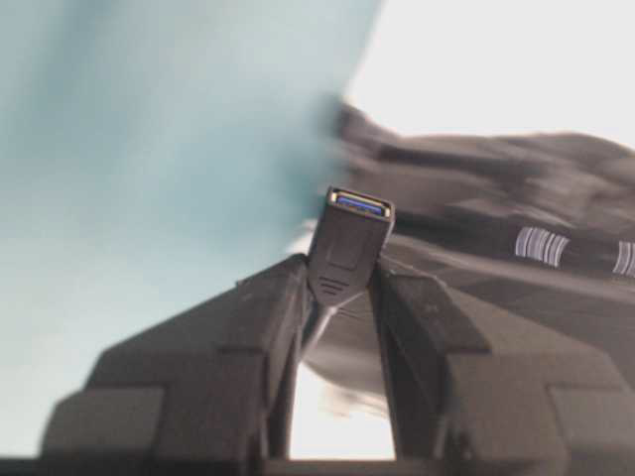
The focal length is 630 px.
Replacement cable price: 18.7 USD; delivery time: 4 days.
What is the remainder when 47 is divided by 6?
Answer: The remainder is 5.
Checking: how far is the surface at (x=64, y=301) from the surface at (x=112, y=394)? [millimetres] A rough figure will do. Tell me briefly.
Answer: Around 292 mm.
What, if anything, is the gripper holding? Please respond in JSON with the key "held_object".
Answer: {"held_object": "dark grey connector with a rectangular opening"}
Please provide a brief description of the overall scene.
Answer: A dark gripper holds a small grey connector in front of a blurred background. Behind it are a pale blue-green area on the left and dark, indistinct material on the right, with bright white areas above and below.
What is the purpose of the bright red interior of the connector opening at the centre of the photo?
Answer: The interior is blue, not red; its purpose is not evident.
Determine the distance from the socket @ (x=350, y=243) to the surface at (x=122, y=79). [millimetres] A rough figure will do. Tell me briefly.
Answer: roughly 237 mm
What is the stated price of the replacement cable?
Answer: 18.7 USD
